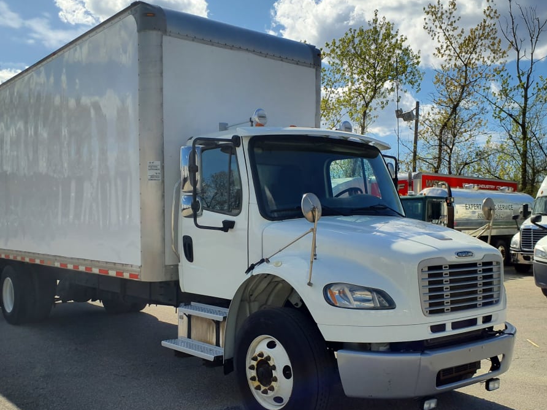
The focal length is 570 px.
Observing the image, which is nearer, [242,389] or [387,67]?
[242,389]

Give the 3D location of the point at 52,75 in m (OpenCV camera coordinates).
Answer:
(-3.03, -1.78, 7.71)

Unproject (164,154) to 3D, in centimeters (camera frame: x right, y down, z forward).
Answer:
(-112, -52, 581)

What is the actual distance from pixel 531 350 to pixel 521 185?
92.4ft

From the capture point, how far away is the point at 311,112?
7402mm

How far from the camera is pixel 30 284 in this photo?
9.15 metres

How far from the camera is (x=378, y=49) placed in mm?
27587

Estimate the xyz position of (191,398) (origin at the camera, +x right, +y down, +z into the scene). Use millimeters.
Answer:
(-826, 1936, 5555)

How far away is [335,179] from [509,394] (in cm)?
276

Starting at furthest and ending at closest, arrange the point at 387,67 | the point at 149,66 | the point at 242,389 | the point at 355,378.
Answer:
the point at 387,67 → the point at 149,66 → the point at 242,389 → the point at 355,378

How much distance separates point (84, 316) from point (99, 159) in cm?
479

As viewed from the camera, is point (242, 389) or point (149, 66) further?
point (149, 66)

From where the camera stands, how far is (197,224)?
18.0 feet

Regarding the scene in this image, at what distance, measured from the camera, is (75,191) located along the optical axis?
23.6 feet

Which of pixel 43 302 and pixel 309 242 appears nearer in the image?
pixel 309 242

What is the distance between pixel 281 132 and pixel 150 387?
3042mm

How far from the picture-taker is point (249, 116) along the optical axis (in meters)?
6.65

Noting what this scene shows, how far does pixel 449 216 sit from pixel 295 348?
2.73m

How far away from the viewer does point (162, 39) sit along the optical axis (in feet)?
19.2

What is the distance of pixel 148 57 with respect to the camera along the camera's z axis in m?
5.81

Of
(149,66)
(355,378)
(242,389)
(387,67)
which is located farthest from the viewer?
(387,67)

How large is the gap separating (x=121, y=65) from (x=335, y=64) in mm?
22939

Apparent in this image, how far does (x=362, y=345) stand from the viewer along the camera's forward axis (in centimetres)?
420
